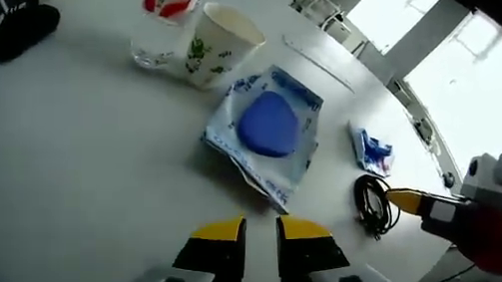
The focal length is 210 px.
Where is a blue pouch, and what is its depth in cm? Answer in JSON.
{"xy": [268, 126], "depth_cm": 24.0}
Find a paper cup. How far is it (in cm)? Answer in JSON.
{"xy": [217, 46], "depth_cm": 18.2}
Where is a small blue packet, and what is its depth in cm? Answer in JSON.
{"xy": [372, 150], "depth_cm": 37.4}
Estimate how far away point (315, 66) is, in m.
0.52
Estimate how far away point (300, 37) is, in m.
0.63
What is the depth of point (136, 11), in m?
0.24
